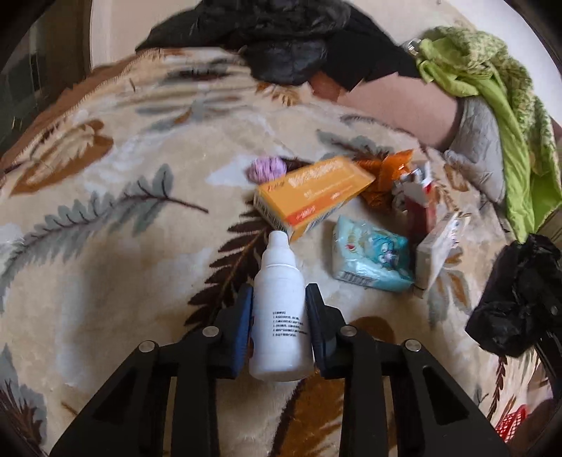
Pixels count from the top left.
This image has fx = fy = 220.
Of the pair the spot at x=300, y=208 and the spot at x=398, y=130, the one farther out is the spot at x=398, y=130.
The distance from the spot at x=258, y=207 to the spot at x=234, y=375 is 12.9 cm.
The spot at x=394, y=355 has a depth from the camera of 6.5 cm.
Checking the spot at x=258, y=207 against the spot at x=159, y=200, the farther from the camera turns out to be the spot at x=258, y=207.
